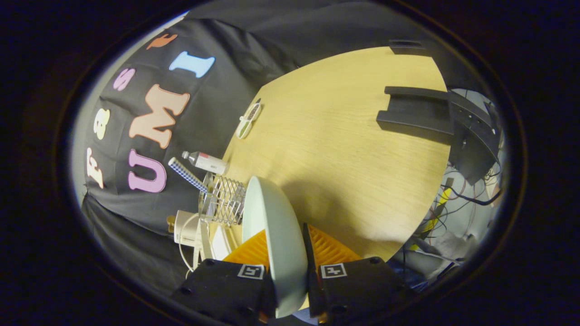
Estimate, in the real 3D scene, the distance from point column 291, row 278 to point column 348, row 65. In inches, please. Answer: 15.9
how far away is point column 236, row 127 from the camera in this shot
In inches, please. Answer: 31.3
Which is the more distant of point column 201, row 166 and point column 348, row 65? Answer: point column 201, row 166
